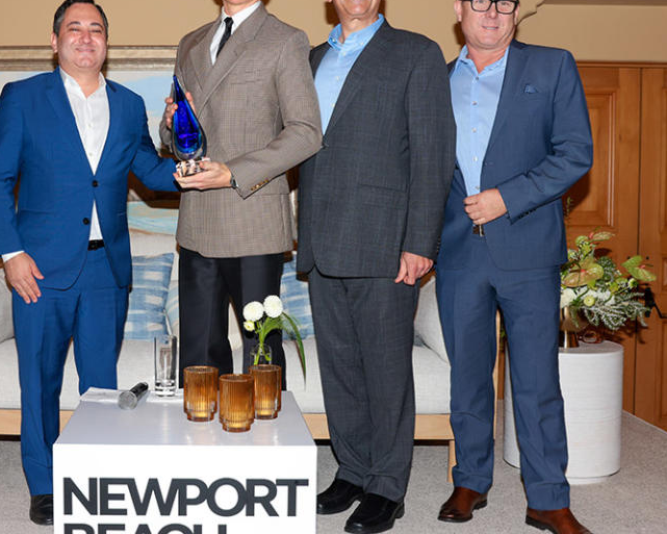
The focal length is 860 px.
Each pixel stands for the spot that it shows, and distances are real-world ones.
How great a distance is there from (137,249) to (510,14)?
2127 mm

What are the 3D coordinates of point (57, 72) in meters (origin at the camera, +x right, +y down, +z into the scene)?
(-0.92, -0.65, 2.78)

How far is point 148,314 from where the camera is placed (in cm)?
375

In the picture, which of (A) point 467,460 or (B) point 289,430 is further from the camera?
(A) point 467,460

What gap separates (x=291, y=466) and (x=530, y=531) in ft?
3.83

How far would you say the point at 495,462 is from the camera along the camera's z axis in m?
3.63

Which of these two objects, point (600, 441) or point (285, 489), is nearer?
point (285, 489)

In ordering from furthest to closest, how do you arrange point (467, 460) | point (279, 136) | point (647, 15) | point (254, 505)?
point (647, 15) > point (467, 460) > point (279, 136) > point (254, 505)

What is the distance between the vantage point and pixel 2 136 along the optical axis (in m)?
2.73

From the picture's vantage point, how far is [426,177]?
104 inches

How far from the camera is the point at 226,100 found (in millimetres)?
2547

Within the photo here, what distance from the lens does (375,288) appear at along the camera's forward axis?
106 inches

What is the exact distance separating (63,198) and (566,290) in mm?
1965

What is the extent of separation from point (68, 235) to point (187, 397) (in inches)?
31.8

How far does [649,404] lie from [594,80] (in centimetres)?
173

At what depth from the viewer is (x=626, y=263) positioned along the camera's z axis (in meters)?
3.61

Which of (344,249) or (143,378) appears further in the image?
(143,378)

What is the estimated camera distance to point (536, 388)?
9.08 feet

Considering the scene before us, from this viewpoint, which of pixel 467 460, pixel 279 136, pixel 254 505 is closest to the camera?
pixel 254 505

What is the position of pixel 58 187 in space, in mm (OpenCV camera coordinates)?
(-895, -257, 2733)

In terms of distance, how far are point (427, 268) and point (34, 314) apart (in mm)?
1277

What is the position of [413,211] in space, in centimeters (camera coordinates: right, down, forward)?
(25, -17, 266)

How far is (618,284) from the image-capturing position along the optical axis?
3483 millimetres
